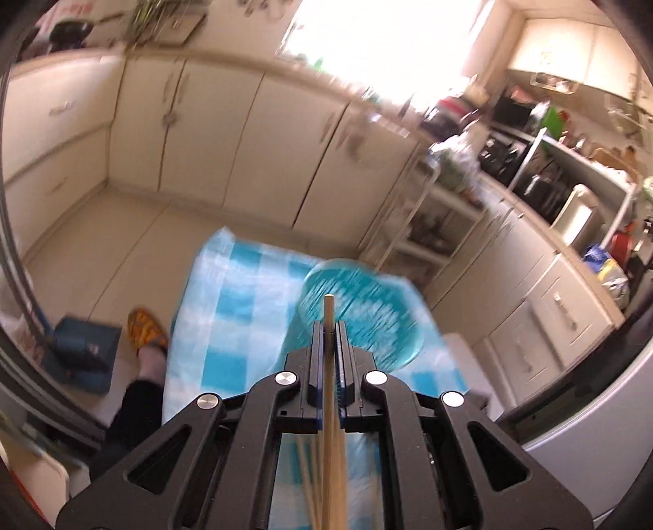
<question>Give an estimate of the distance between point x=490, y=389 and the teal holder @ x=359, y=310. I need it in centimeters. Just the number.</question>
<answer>77.1</answer>
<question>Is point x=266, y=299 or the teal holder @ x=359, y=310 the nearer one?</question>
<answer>teal holder @ x=359, y=310</answer>
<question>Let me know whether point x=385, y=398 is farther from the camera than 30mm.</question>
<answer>Yes.</answer>
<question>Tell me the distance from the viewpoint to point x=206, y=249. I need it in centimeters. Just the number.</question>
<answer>41.0</answer>
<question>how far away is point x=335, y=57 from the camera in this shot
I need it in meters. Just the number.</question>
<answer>1.149</answer>
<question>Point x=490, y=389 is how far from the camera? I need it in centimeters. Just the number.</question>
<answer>66.1</answer>
